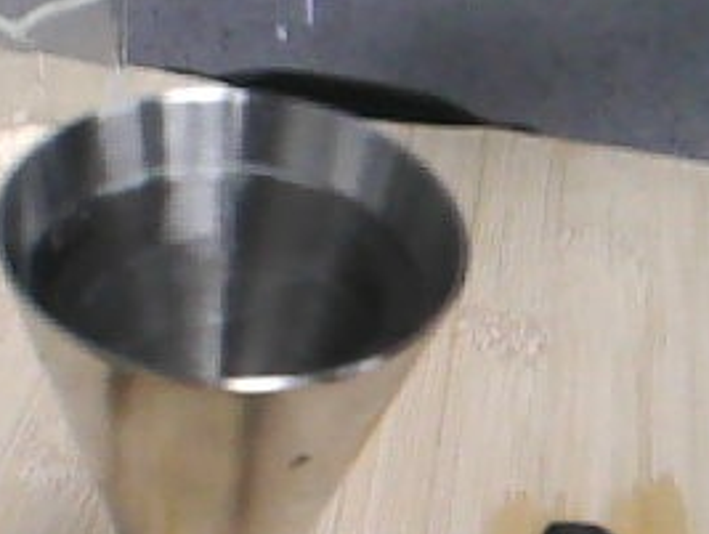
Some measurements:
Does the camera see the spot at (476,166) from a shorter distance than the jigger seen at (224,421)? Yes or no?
No.
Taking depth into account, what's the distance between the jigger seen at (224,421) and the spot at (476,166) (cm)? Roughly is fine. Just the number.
24
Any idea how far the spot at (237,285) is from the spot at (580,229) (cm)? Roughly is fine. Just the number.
19
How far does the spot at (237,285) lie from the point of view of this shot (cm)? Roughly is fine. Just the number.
15
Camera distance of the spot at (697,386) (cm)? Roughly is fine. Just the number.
29
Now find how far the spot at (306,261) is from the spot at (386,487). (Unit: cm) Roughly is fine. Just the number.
12
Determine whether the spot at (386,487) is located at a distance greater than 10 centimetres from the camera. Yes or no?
Yes.
